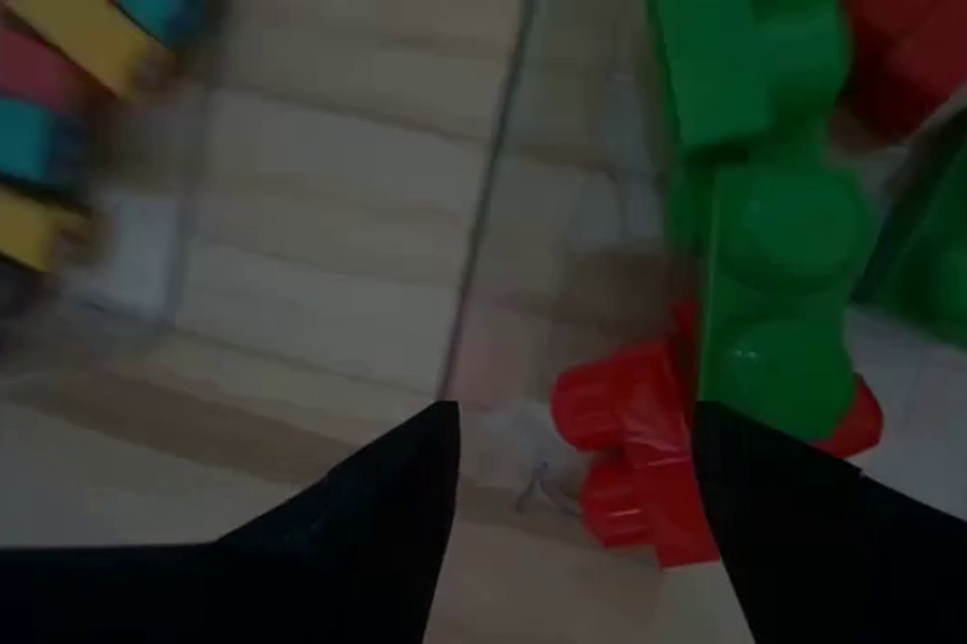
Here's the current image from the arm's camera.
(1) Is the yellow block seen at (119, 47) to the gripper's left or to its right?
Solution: Left!
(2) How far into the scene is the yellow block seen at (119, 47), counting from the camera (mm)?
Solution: Its depth is about 200 mm.
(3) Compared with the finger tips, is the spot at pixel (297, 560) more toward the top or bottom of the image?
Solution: The spot at pixel (297, 560) is closer to the bottom edge than the finger tips.
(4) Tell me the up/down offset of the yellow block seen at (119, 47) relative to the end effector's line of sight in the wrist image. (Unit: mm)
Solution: Roughly 76 mm up.
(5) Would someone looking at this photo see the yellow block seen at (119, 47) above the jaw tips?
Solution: Yes.
